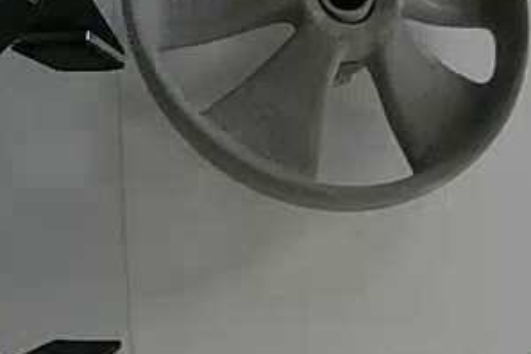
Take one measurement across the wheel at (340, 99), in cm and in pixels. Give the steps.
True size ~ 24.3 cm
Endpoints: (156, 99), (515, 99)
Apparent size = 515 - 156 = 359 px
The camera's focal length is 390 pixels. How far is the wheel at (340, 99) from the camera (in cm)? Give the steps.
Distance = focal length * true size / apparent size = 390 * 24.3 / 359 = 26.4 cm
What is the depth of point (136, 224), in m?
0.348
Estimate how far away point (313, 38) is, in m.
0.261
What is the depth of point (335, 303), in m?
0.352
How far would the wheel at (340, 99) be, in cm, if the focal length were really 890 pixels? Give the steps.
Distance = focal length * true size / apparent size = 890 * 24.3 / 359 = 60.2 cm
